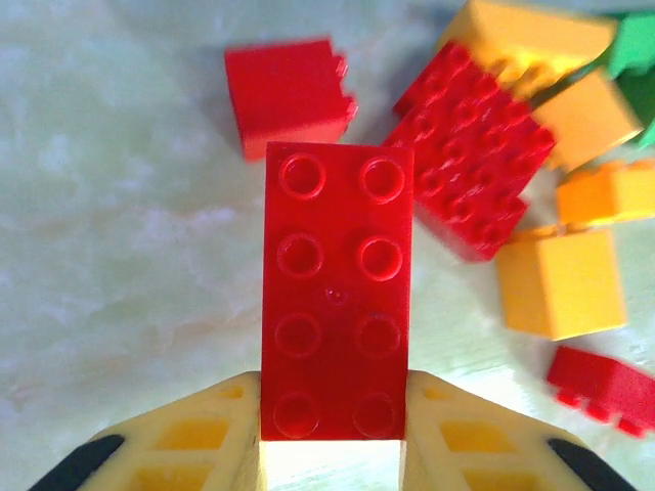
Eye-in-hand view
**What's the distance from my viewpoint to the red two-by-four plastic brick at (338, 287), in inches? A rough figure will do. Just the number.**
3

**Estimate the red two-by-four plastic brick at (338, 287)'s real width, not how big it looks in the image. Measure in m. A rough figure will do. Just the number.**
0.03

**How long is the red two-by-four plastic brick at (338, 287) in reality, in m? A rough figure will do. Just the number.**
0.06

